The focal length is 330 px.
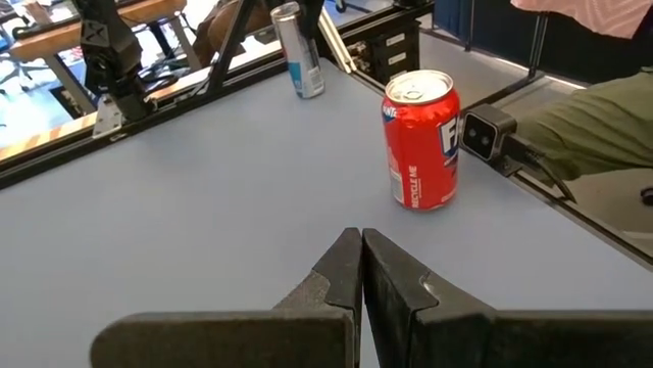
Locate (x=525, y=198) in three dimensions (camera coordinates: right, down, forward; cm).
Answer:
(19.7, 1.2, 33.0)

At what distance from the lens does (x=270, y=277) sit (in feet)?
1.075

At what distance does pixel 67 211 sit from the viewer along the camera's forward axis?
47.9 cm

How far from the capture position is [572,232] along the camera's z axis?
291 millimetres

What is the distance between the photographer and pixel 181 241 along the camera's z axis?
1.275ft

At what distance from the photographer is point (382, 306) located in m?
0.078

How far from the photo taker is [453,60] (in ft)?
8.066

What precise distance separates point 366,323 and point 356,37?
0.590m

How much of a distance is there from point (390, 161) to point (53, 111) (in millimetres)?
3549

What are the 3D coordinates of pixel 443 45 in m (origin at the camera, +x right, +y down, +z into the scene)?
(0.936, -1.165, 2.703)

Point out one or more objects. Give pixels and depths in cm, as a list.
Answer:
- table [235, 164]: 48.1 cm

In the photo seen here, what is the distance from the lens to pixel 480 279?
27.7 centimetres

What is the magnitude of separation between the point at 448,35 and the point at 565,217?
2.780 m

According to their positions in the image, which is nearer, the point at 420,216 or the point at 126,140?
the point at 420,216

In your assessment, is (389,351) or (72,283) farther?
(72,283)

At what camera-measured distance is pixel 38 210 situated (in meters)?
0.498

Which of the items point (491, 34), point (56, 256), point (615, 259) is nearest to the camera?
point (615, 259)

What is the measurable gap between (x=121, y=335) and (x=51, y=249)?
0.518 metres
